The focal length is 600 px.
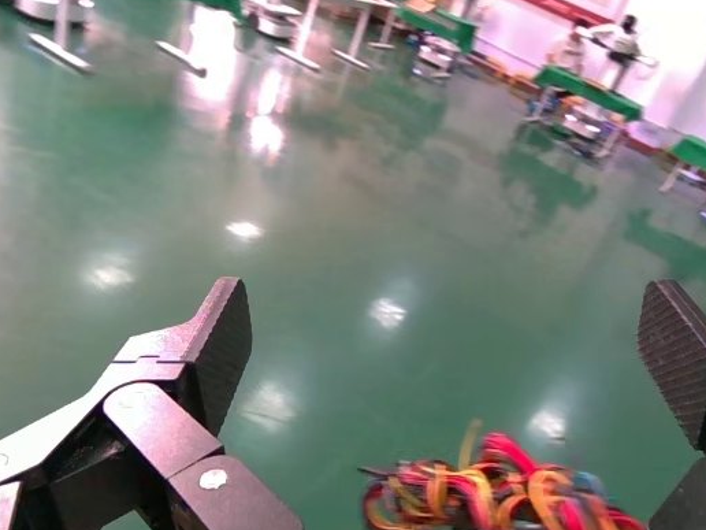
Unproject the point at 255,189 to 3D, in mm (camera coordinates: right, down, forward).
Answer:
(-432, -340, 2735)

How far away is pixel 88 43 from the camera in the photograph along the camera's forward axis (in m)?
3.655

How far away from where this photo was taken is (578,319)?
2.667m

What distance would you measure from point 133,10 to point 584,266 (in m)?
3.668

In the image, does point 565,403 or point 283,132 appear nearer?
point 565,403

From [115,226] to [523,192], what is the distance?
264.0cm

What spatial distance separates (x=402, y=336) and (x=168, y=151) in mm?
1435

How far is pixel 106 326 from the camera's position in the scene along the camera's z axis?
1.786 metres

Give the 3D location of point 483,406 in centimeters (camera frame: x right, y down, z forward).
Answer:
(44.0, 47.0, 196.7)

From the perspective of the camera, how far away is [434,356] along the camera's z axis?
2110 millimetres

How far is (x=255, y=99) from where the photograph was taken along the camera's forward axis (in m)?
3.710

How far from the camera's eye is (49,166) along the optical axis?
7.931ft

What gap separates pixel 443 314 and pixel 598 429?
2.328 feet

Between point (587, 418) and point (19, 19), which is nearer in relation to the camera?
point (587, 418)

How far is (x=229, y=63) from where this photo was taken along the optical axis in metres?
4.127

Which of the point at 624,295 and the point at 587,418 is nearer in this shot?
the point at 587,418

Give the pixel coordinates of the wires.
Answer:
(498, 492)

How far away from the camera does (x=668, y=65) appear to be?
20.363 feet
